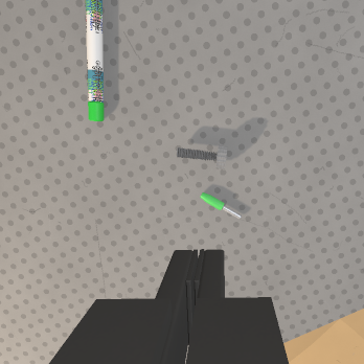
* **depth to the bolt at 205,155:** 213mm
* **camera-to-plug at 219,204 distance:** 225mm
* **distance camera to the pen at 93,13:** 206mm
